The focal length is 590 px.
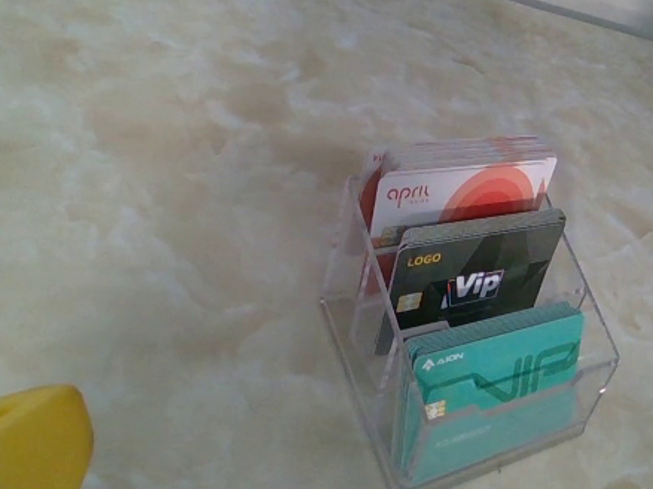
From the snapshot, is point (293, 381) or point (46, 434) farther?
point (293, 381)

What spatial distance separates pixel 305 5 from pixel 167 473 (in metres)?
0.323

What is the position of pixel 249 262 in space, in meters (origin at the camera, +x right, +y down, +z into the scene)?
(-0.036, 0.008, 0.280)

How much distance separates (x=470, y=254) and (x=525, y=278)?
41 millimetres

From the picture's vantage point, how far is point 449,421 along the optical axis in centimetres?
22.1

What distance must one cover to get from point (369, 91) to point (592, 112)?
0.634ft

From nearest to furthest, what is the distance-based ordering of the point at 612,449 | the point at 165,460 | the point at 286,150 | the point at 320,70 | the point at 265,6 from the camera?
the point at 165,460 → the point at 612,449 → the point at 286,150 → the point at 320,70 → the point at 265,6

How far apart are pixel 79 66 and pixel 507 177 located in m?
0.235

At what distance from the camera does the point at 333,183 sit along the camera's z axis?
32.3 centimetres

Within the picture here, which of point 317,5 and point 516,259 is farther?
point 317,5

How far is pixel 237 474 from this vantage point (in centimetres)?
22.6

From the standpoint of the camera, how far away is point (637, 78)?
0.497 m

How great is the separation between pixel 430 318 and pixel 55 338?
149 millimetres

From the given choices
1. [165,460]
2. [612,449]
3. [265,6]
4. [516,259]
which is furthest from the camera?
[265,6]

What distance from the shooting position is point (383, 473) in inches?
9.41

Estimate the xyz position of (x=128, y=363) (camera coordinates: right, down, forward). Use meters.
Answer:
(-0.077, 0.046, 0.239)

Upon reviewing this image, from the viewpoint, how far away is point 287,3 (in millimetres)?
409

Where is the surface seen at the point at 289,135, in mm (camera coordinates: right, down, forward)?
(-21, -62, 335)

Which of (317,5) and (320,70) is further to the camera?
(317,5)

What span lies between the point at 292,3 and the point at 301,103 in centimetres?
10.4

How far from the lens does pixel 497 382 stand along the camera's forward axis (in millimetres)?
236

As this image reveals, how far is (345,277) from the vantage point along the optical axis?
25.9cm

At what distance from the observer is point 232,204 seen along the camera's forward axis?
0.972 feet
